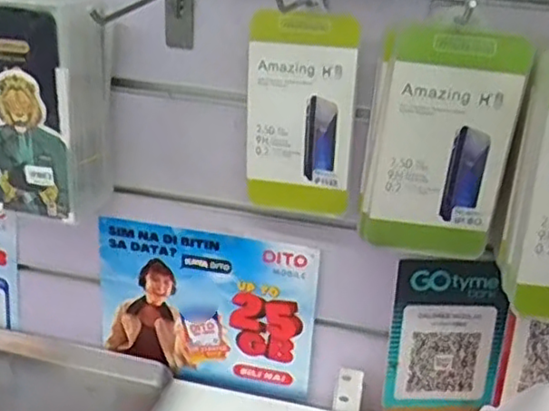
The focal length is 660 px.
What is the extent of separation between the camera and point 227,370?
0.67 meters

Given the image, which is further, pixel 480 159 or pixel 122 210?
pixel 122 210

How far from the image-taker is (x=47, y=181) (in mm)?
535

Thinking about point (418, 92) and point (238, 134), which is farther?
point (238, 134)

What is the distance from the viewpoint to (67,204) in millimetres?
539

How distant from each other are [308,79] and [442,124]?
0.12 metres

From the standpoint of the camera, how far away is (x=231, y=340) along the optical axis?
657 millimetres

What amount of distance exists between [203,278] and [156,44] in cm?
22.5

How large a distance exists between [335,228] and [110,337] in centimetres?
27.5

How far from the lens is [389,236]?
0.50 meters

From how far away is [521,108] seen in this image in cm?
45.5

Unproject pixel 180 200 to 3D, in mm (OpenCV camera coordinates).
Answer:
(-89, -5, 622)

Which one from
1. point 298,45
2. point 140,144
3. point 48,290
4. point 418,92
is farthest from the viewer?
point 48,290

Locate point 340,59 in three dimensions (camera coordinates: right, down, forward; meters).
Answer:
(0.053, -0.117, 0.528)

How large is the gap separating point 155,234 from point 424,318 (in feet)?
0.86

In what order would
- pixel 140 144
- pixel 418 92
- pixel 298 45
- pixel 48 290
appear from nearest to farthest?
pixel 418 92 < pixel 298 45 < pixel 140 144 < pixel 48 290

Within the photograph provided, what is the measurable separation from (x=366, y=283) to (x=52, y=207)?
280 mm

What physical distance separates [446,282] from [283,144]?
18.3 centimetres

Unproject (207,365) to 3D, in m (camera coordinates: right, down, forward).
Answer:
(-0.068, 0.163, 0.674)

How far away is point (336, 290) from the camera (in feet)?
2.01

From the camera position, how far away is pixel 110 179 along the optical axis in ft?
2.05

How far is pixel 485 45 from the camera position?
1.527 feet
